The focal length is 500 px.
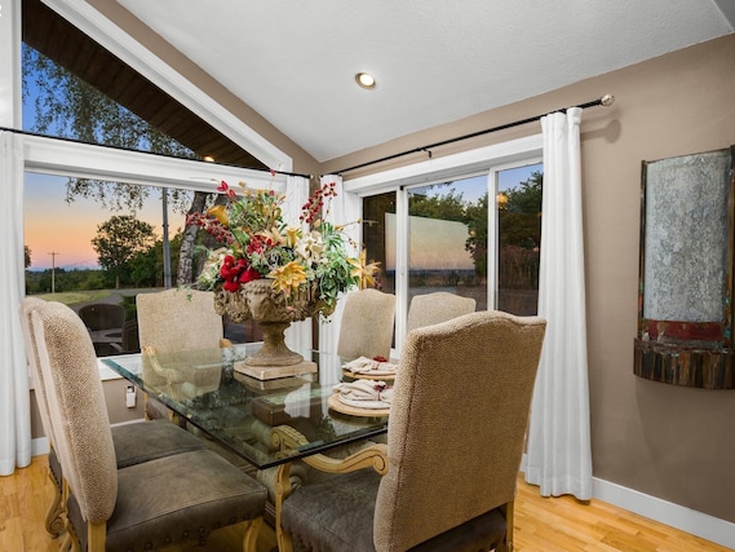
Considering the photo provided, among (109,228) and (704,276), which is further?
(109,228)

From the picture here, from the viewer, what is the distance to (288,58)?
11.0 feet

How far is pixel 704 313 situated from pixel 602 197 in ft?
2.52

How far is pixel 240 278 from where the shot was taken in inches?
86.0

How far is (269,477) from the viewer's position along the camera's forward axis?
7.50 feet

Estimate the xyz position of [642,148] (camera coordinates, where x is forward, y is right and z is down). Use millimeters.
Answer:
(2518, 1375, -640)

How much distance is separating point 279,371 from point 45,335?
110 cm

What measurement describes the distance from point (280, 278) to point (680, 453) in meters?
2.04

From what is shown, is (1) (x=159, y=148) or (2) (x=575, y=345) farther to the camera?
(1) (x=159, y=148)

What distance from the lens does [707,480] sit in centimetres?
230

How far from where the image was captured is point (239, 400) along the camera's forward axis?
1.95 meters

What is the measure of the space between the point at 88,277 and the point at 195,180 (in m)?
1.05

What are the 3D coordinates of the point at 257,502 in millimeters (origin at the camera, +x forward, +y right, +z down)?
(1719, -382, 786)

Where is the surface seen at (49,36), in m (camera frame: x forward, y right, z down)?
(3.46, -2.24, -1.69)

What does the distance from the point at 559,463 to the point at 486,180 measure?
1.86 metres

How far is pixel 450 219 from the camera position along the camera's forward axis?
376 cm

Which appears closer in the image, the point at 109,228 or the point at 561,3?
the point at 561,3

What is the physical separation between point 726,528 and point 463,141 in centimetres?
250

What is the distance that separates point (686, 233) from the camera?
2313mm

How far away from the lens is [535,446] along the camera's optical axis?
2.84 meters

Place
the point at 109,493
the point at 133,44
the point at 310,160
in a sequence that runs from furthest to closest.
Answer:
the point at 310,160 > the point at 133,44 > the point at 109,493

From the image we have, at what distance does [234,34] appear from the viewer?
3311 millimetres

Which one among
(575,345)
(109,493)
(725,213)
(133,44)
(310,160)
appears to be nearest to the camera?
(109,493)
